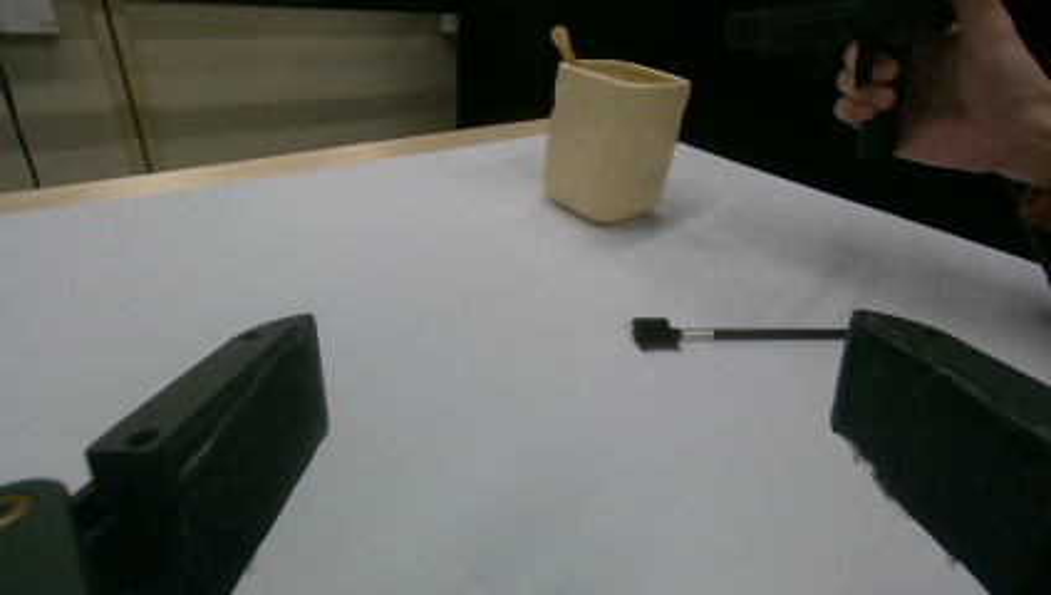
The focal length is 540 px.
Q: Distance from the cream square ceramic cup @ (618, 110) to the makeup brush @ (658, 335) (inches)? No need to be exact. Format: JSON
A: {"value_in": 7}
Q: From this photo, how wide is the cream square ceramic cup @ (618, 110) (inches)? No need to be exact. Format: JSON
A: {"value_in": 4}
